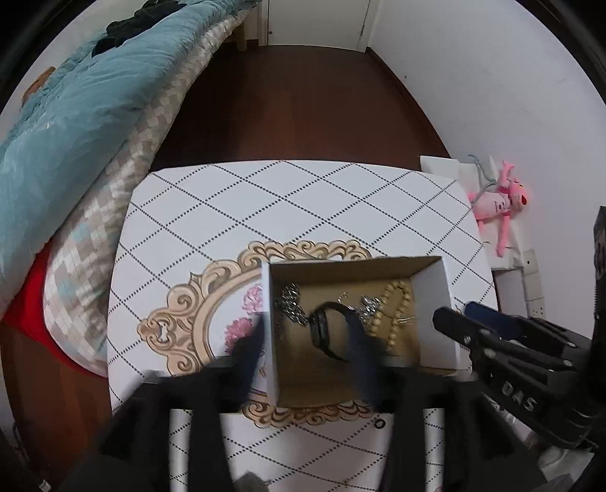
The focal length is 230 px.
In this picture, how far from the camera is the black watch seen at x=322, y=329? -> 21.2 cm
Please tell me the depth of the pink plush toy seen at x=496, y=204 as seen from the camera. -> 56.3 cm
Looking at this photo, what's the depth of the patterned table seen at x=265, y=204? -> 29.0 cm
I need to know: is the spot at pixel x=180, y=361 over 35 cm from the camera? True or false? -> False
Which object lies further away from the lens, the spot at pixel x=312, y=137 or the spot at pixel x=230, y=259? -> The spot at pixel x=312, y=137
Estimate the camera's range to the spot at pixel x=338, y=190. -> 30.7 cm
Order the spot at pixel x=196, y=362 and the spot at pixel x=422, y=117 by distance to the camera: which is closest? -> The spot at pixel x=196, y=362
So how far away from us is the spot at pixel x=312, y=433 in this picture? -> 20.3 cm
